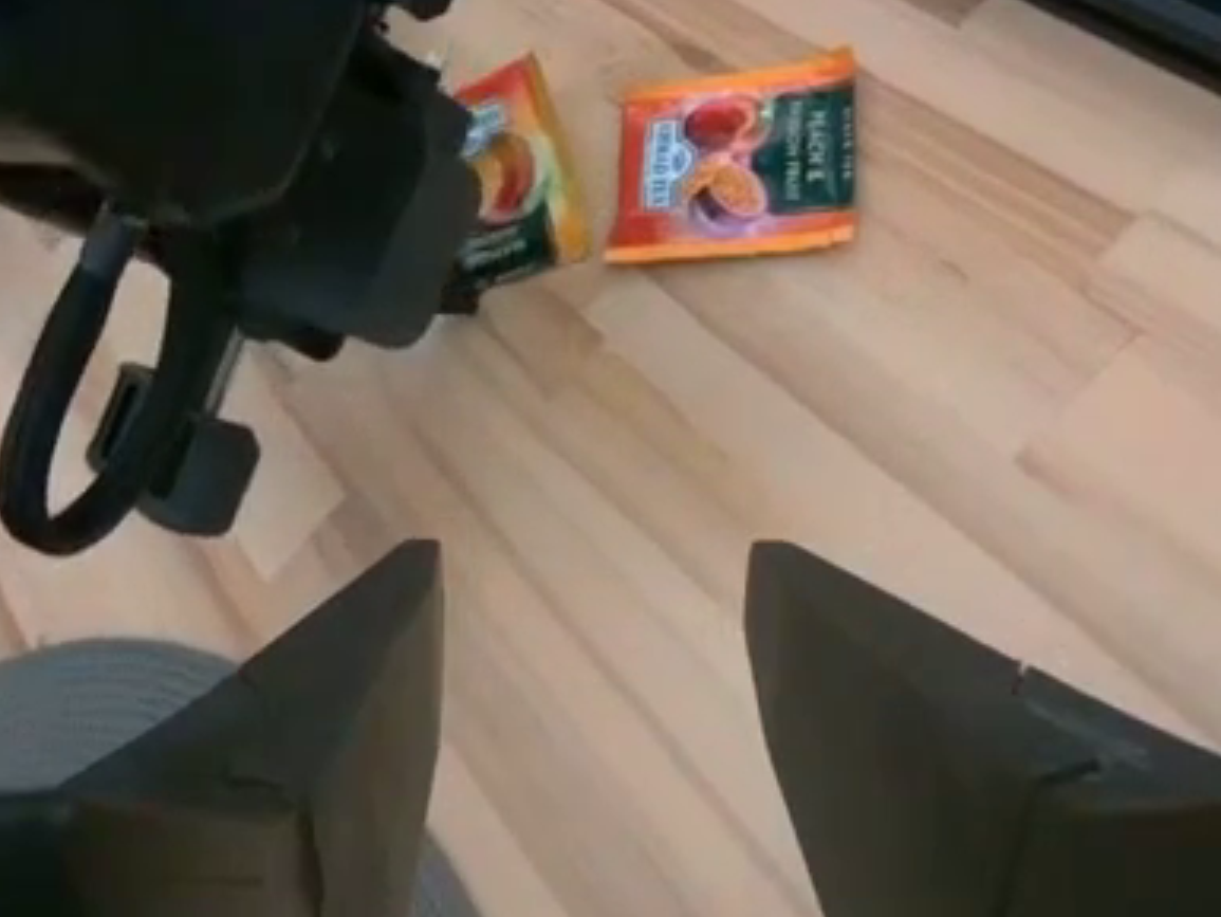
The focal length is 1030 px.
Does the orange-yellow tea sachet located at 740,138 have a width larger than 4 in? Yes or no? No.
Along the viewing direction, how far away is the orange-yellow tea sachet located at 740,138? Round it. Approximately 32 cm.
